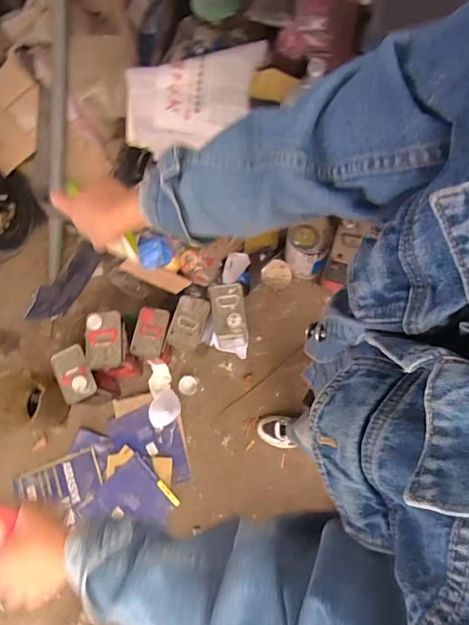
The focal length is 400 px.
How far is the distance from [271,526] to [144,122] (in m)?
1.007

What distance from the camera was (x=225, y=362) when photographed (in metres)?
1.480

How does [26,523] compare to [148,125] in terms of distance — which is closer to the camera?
[26,523]

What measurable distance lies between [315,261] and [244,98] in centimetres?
57.5

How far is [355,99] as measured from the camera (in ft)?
0.942

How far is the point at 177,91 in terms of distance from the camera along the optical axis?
1.051m

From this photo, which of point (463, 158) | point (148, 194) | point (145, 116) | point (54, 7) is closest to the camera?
point (463, 158)

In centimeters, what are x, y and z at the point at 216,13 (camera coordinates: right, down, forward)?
(-4.7, -77.8, 106.1)

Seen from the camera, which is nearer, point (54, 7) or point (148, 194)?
point (148, 194)

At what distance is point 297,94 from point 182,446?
3.729 ft

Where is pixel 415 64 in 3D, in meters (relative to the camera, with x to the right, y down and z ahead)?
(0.114, -0.155, 0.258)

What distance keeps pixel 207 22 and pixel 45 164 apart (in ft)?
2.141

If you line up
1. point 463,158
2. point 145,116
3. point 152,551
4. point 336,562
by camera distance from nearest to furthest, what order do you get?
point 463,158, point 336,562, point 152,551, point 145,116

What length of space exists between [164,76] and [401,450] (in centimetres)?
109.3

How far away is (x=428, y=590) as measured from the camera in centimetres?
18.9

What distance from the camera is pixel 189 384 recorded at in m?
1.436

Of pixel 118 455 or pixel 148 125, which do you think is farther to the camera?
pixel 118 455

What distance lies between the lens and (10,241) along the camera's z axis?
1.507 m

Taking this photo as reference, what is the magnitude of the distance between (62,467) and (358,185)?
4.722 ft

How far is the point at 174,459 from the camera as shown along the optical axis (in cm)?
138.7

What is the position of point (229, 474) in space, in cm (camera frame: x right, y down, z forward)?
(-1.8, 55.4, 137.1)

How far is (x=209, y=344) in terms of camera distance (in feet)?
4.911

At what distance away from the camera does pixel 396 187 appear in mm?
286
